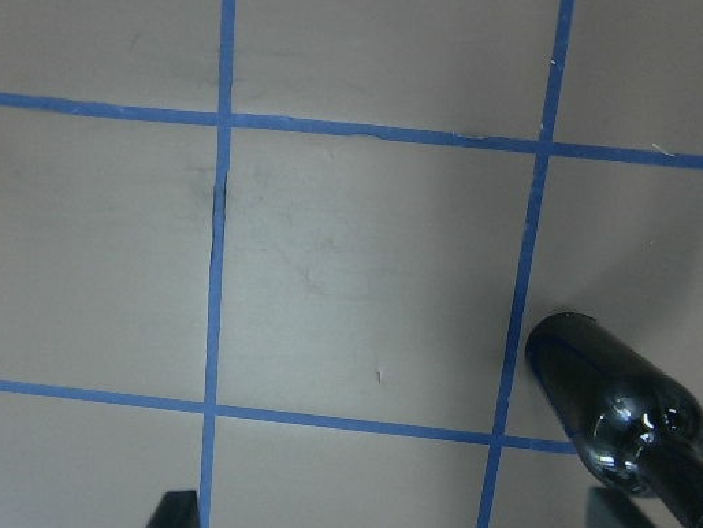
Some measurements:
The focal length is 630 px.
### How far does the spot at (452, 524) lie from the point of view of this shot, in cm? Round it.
It's roughly 54 centimetres from the lens.

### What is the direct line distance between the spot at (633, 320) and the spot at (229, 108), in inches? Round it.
They're about 14 inches apart.

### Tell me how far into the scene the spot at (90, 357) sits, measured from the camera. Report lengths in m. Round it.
About 0.52 metres from the camera.

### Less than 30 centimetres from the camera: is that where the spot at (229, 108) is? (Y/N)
N

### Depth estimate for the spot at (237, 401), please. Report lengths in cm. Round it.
Close to 53 centimetres.

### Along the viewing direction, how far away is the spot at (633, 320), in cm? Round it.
Approximately 50 centimetres.

